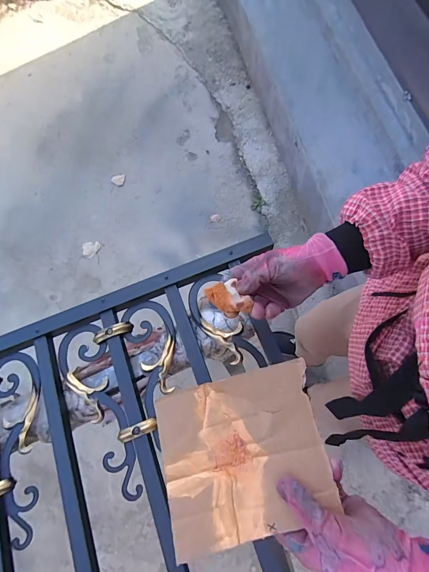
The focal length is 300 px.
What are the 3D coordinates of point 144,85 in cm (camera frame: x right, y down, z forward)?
(-38.9, -111.1, 165.4)

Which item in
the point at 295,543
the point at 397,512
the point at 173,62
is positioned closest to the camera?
the point at 295,543

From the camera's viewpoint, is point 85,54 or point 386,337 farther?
point 85,54

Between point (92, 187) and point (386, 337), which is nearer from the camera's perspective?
point (386, 337)

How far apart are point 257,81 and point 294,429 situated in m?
1.776

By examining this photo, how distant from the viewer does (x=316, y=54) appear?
135.0 cm

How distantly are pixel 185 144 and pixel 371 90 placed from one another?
862 mm

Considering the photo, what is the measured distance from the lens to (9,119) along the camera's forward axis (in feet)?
5.366

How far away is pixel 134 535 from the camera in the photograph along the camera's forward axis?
113.1 cm

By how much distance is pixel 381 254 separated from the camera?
0.345 m

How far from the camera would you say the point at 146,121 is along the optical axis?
1.602 meters

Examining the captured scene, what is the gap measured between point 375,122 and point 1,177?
1792 millimetres

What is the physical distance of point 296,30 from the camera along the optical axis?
54.04 inches

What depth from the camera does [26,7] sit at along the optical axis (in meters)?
1.842

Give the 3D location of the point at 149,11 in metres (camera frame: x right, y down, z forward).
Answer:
(-0.396, -1.670, 1.807)

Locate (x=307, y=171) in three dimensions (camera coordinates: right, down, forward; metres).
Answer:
(0.390, -0.481, 1.267)

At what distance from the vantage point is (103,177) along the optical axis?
1.523m

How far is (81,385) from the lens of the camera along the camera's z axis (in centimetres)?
56.6

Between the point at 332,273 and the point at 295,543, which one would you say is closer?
the point at 295,543

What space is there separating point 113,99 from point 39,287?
109.5cm

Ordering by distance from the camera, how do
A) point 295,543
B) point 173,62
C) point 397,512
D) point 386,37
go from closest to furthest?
point 295,543
point 397,512
point 386,37
point 173,62

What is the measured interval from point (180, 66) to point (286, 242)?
120.5 cm

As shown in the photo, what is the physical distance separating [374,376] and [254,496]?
22.1cm
